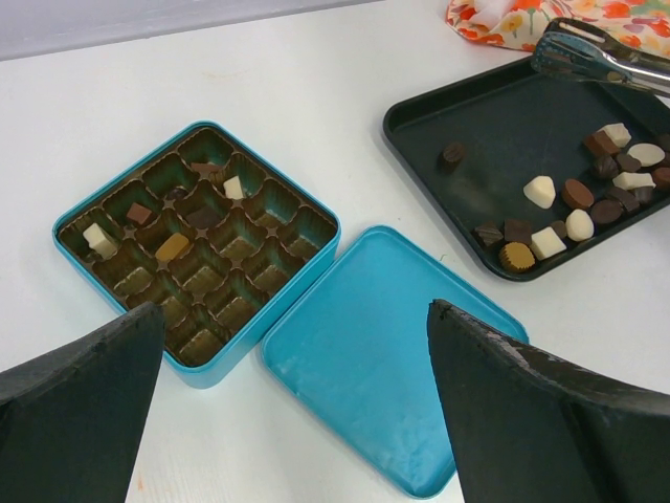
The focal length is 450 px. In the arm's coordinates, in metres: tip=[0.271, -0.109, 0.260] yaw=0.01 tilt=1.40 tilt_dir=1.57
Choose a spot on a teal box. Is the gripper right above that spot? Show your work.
Teal box: at (264, 240)
Where the gripper would land: (281, 427)
Offset right in the picture ≈ -0.017 m
Offset up in the picture ≈ 0.157 m
Picture right, in the arm's axes = (cos(yaw), sin(yaw)) = (cos(0.01), sin(0.01)) = (1.000, 0.010)
Picture up, in the arm's axes = (-sin(yaw), cos(yaw)) = (-0.010, 1.000)
Move = offset right × picture right + offset up × picture up = -0.017 × (1.000, 0.010) + 0.157 × (-0.010, 1.000) = (-0.019, 0.157) m
Target = tip + move = (0.271, -0.109) + (-0.019, 0.157) = (0.252, 0.048) m
Distance to move = √((-0.019)² + 0.157²) = 0.158 m
Lined up (within 0.02 m)? 0.158 ≥ 0.02, so no
